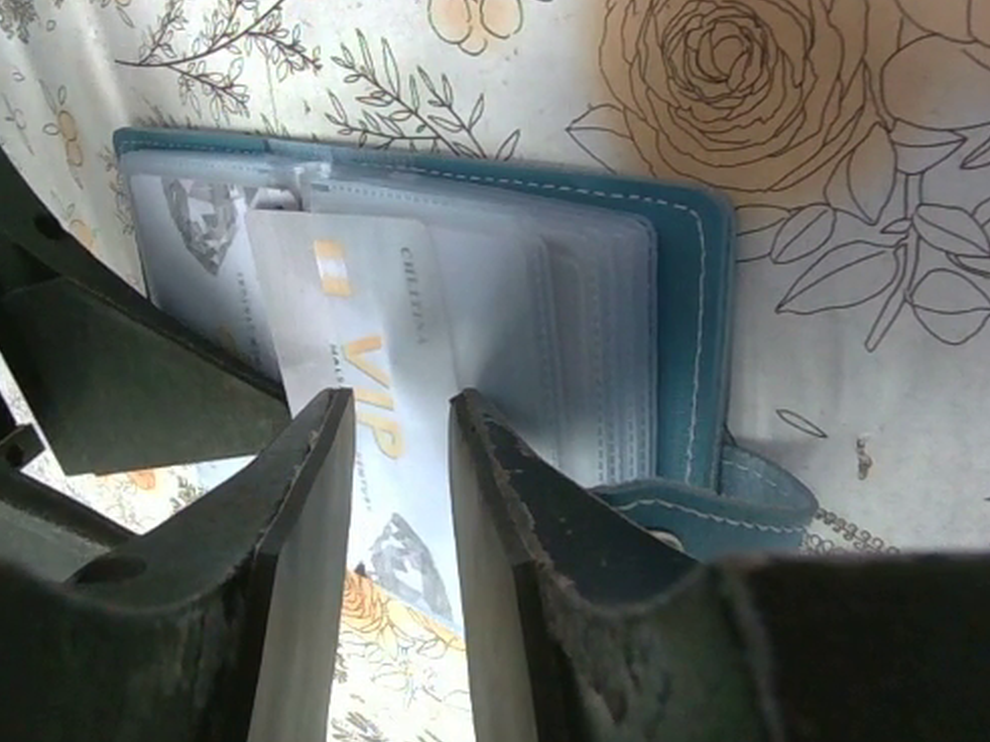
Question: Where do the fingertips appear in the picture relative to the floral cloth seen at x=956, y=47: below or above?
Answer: below

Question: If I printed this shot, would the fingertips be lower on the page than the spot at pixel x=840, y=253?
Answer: yes

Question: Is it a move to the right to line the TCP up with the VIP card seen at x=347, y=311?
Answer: no

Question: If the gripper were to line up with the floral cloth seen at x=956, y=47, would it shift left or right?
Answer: right

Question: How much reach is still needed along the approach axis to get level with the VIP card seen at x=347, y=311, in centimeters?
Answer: 2.3 cm

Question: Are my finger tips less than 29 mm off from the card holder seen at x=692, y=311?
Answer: no

